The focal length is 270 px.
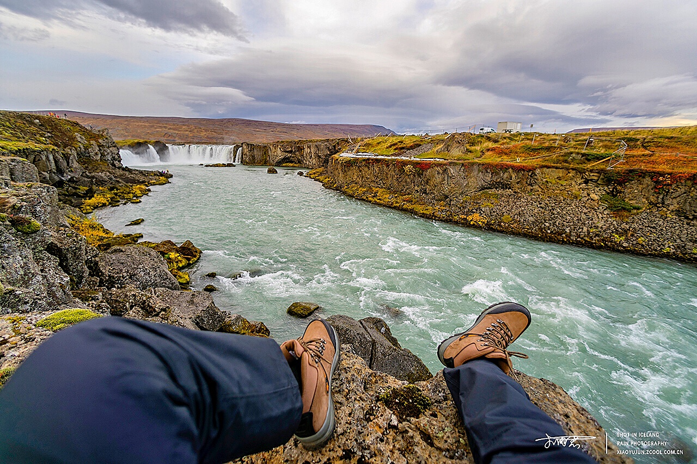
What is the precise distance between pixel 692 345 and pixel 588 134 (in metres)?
27.8

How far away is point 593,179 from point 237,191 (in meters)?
31.3

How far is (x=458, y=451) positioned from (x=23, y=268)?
6.56m

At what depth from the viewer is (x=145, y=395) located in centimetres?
105

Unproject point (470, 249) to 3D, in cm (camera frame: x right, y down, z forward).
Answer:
(667, 96, 1501)

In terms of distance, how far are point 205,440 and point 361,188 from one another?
97.0 feet

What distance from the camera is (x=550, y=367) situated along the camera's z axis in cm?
697

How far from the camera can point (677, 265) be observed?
13.4 metres

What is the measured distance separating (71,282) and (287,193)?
25183 millimetres

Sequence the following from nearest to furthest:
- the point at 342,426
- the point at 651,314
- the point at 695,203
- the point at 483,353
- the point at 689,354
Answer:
the point at 342,426 → the point at 483,353 → the point at 689,354 → the point at 651,314 → the point at 695,203

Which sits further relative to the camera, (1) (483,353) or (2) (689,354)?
(2) (689,354)

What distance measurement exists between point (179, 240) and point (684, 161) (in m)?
32.1

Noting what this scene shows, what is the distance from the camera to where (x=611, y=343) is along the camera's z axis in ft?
26.1

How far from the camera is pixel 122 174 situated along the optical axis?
104 ft

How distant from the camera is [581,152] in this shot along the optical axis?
2159 cm

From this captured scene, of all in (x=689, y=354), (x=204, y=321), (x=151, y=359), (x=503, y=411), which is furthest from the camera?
(x=689, y=354)

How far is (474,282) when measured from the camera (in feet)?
36.8

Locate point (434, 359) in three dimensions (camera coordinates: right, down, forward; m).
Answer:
(2.24, 3.33, 7.14)

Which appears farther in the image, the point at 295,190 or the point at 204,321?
the point at 295,190

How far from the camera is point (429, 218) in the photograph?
21.3 meters

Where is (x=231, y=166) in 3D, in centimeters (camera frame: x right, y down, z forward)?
(-2587, -1453, 6034)

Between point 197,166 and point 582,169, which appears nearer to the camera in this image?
point 582,169

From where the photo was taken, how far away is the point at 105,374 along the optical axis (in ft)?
3.38
